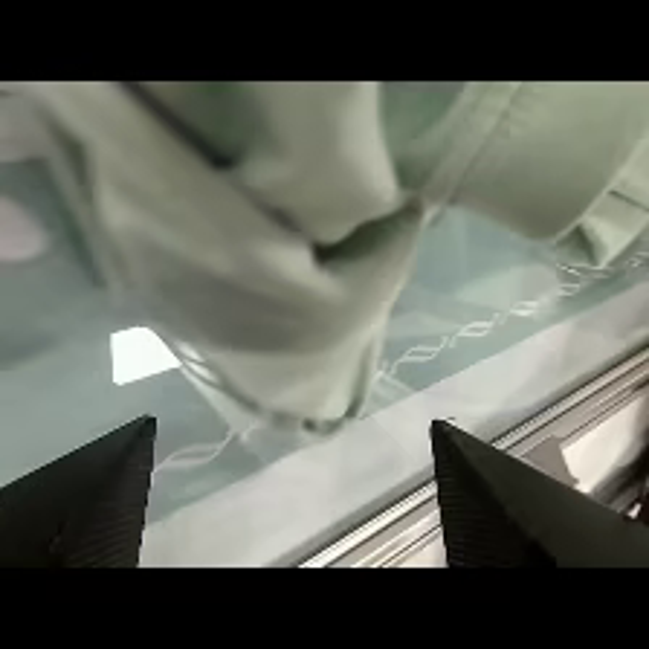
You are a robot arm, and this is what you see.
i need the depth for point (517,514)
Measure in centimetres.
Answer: Approx. 8 centimetres.
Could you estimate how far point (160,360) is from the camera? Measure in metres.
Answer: Approx. 0.20 metres.
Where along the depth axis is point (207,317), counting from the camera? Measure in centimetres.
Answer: Approx. 20 centimetres.
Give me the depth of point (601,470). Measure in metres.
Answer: Approx. 0.47 metres.
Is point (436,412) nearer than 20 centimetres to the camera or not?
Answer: No.
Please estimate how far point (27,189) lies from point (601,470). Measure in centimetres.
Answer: Approx. 42 centimetres.
